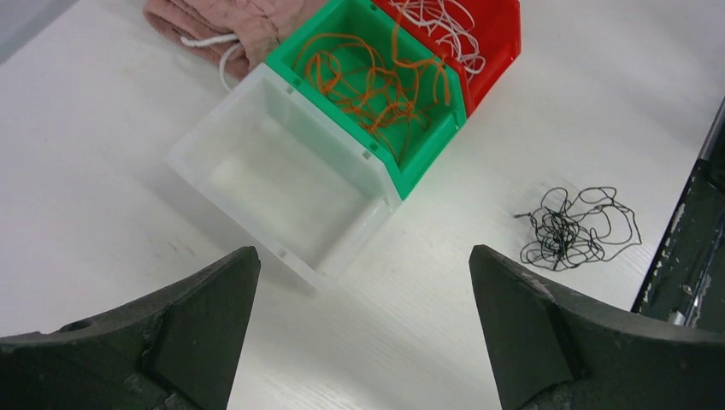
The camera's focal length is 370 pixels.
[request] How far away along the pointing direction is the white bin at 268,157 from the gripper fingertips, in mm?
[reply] 205 millimeters from the fingertips.
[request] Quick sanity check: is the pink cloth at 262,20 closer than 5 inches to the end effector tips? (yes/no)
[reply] No.
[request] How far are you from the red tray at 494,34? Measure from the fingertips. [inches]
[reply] It's 15.2 inches.
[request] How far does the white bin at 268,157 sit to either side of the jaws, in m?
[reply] Just about 0.102 meters to the left.
